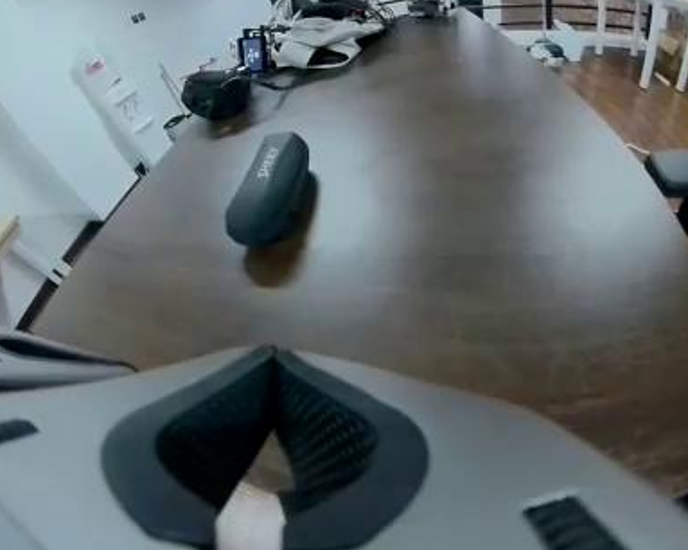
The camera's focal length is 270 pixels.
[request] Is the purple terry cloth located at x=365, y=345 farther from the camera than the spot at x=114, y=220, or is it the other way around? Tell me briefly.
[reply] There isn't a purple terry cloth in this view.
[request] Tell me the distance from the viewpoint to the spot at x=108, y=205. Tell me briefly.
[reply] It's roughly 159 cm from the lens.
[request] what's the real distance the spot at x=162, y=319 to the spot at x=148, y=150
Tell me briefly.
[reply] approx 242 cm
[request] Guess how far the case located at x=270, y=187 is from the lens. Tell me briefly.
[reply] The camera is 24 cm from the case located at x=270, y=187.
